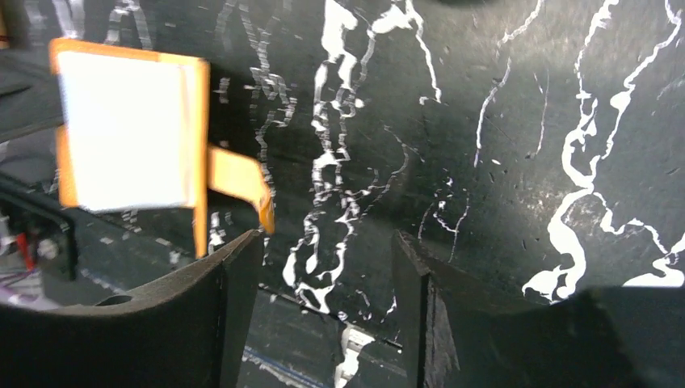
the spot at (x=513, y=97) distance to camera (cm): 17
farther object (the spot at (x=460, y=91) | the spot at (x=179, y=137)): spot at (x=179, y=137)
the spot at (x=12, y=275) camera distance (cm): 37
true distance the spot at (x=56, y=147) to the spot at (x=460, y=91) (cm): 33
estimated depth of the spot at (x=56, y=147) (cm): 30
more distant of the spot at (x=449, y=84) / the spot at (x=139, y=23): spot at (x=139, y=23)
